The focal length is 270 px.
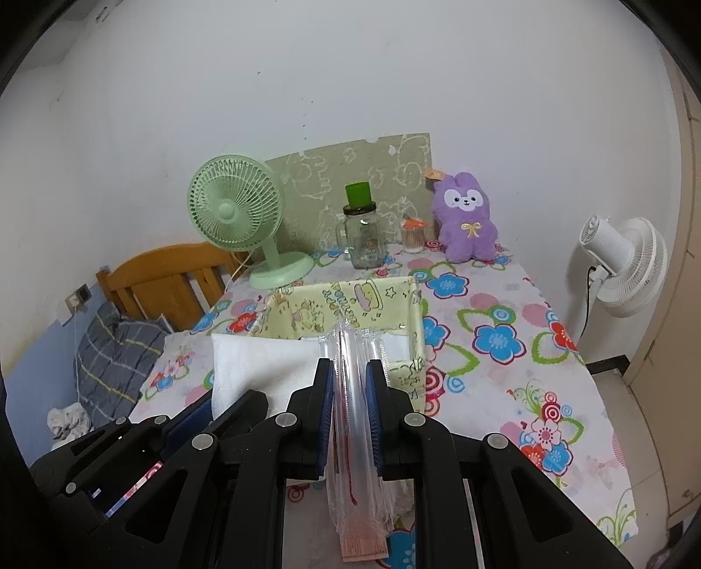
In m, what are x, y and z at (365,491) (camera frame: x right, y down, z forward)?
(0.008, 0.089, 0.103)

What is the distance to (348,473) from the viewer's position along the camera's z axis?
10.7 cm

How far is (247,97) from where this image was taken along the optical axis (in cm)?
52.9

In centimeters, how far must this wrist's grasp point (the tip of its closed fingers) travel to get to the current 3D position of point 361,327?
25.7

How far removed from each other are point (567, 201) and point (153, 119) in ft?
4.261

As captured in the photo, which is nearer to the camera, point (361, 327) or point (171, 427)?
point (171, 427)

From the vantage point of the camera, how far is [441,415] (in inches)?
10.65

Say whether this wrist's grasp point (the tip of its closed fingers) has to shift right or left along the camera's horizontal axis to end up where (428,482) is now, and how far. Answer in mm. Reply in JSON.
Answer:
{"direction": "right", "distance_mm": 18}

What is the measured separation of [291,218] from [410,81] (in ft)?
1.605

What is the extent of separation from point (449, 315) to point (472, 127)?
478 millimetres

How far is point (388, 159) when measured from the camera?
59.6 cm

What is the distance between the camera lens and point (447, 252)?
1.836 feet

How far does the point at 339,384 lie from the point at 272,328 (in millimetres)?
243

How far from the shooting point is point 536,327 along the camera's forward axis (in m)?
0.341

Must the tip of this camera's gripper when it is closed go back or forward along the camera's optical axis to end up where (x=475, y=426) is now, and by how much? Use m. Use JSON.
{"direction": "forward", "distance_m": 0.117}

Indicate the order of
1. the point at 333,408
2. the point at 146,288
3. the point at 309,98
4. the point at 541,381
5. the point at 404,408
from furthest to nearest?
the point at 146,288, the point at 309,98, the point at 541,381, the point at 333,408, the point at 404,408

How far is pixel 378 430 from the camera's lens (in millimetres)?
76

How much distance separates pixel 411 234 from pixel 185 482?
2.040ft

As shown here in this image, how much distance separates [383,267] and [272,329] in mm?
328

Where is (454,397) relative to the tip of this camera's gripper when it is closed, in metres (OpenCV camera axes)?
(0.125, 0.078, 0.158)

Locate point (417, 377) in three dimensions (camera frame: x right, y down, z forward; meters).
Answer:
(0.061, 0.068, 0.228)

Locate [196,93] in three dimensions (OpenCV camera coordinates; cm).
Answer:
(-43.8, -59.8, 51.6)

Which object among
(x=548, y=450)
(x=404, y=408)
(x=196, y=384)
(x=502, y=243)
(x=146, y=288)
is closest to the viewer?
(x=404, y=408)

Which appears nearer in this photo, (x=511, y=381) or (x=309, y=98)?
(x=511, y=381)

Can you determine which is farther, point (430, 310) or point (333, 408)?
point (430, 310)

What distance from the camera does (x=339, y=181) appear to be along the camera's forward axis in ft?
2.113

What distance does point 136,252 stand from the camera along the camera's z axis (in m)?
0.847
